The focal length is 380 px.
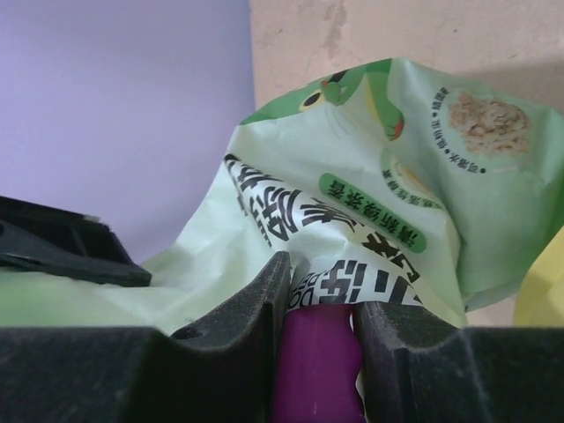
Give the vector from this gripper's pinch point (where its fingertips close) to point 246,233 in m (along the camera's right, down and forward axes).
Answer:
(-0.032, -0.007, 0.039)

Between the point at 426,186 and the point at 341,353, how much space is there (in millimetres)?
89

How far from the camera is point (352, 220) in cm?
13.3

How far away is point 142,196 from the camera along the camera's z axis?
0.763 meters

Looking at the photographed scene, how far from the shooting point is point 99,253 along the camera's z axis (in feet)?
0.824

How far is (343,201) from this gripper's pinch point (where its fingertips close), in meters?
0.026

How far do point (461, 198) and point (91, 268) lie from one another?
18.5 centimetres

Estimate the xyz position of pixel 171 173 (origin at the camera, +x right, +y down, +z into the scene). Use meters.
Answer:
(-0.210, -0.073, 0.763)

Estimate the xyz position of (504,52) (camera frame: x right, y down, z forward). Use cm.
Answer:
(13.3, -9.5, 21.5)

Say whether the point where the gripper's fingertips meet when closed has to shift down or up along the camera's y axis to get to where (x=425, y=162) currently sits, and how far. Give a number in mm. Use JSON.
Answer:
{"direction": "up", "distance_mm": 40}

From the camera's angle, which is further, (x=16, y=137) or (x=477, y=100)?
(x=16, y=137)

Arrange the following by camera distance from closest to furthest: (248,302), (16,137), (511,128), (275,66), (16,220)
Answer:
(248,302) < (511,128) < (16,220) < (275,66) < (16,137)

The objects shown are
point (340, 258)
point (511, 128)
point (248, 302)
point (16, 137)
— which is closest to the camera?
point (248, 302)

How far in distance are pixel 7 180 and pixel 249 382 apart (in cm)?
75.5

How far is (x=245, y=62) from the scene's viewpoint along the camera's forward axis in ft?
2.346

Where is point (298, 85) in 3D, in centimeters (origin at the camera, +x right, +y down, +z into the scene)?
(2.3, -16.5, 50.7)

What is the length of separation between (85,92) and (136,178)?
0.542 ft

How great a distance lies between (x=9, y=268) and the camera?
0.212 metres

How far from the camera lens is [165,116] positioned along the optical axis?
2.337 ft

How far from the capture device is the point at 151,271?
0.219m

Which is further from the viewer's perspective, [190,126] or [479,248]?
[190,126]

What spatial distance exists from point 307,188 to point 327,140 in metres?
0.024

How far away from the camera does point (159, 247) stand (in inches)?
32.46

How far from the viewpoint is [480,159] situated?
155 millimetres

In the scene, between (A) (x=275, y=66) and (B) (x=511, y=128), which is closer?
(B) (x=511, y=128)

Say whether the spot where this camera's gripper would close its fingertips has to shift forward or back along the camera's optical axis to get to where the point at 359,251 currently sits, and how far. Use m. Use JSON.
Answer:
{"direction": "back", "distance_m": 0.029}

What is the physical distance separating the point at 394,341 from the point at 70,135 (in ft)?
2.397
